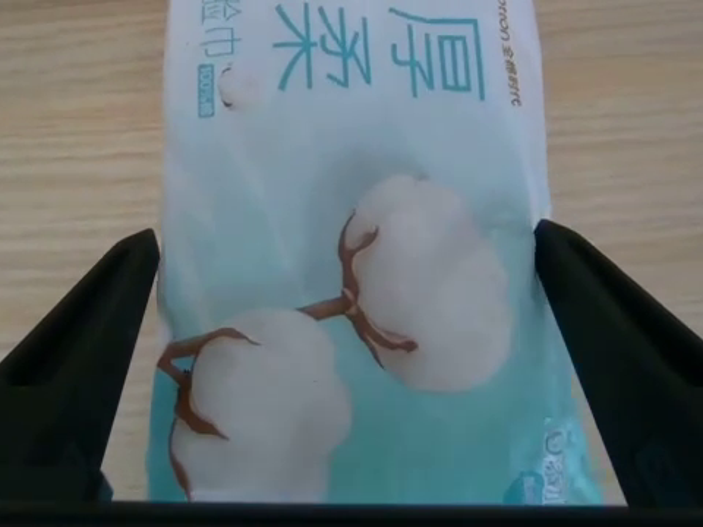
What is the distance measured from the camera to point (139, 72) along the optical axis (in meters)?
0.196

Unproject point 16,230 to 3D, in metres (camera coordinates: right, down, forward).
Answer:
(-0.130, -0.013, 0.174)

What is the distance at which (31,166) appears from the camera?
0.180m

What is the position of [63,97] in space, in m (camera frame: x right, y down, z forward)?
(-0.120, -0.070, 0.188)

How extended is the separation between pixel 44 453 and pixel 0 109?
179 millimetres

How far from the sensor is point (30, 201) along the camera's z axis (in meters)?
0.177

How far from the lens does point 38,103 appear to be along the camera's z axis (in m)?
0.186

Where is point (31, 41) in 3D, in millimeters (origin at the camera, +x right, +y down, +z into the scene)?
(-137, -95, 191)

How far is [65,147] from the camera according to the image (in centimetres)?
18.4

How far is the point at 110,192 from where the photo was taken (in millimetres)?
183

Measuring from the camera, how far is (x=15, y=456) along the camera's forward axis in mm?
61

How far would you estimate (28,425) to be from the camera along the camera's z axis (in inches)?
2.57

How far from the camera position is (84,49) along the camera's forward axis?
0.194 m
